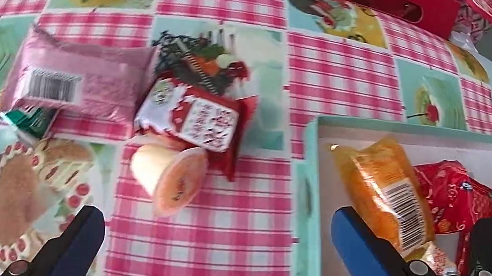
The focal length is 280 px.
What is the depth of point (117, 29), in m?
0.233
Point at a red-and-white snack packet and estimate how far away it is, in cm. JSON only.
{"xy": [185, 114], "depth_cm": 18.6}
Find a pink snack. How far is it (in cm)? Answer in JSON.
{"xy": [99, 81], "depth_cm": 16.8}
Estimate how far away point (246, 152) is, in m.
0.207
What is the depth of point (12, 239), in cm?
15.5
